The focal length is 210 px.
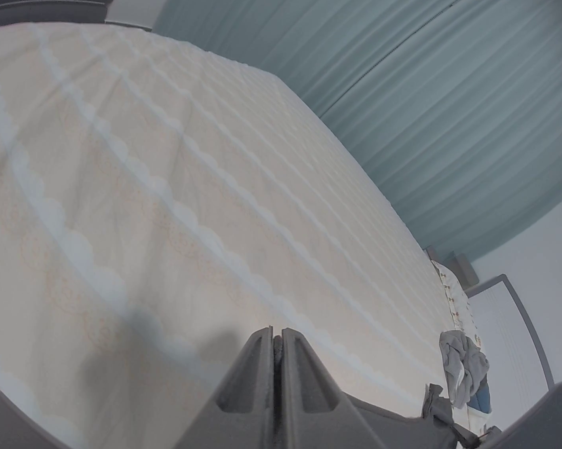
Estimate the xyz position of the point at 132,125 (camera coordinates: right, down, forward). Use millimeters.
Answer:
(-142, -95, 158)

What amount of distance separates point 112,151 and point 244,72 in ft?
1.99

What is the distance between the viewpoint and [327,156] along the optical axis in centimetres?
58.5

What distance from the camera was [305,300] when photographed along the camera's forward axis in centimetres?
19.8

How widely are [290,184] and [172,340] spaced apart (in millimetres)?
254

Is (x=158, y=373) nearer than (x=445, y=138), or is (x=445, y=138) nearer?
(x=158, y=373)

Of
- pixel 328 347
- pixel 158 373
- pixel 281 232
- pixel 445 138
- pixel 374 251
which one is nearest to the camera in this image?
pixel 158 373

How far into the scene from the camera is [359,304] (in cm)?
26.3

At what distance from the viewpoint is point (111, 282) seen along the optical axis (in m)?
0.09

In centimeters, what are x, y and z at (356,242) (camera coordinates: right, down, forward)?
(14.2, 3.3, 37.2)

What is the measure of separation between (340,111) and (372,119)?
0.20m

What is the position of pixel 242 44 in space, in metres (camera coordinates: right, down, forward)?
(-0.250, -1.207, 1.096)

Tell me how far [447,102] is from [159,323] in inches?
59.53

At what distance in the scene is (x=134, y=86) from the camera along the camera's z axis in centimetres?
18.7

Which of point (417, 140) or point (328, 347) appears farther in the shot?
point (417, 140)

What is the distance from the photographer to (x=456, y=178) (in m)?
1.08

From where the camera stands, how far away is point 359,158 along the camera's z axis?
4.030 ft

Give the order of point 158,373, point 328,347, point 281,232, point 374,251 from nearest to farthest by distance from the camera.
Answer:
point 158,373 → point 328,347 → point 281,232 → point 374,251

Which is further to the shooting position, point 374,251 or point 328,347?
point 374,251

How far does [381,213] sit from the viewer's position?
695 mm

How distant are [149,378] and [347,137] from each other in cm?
136.2

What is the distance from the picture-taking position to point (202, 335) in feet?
0.38
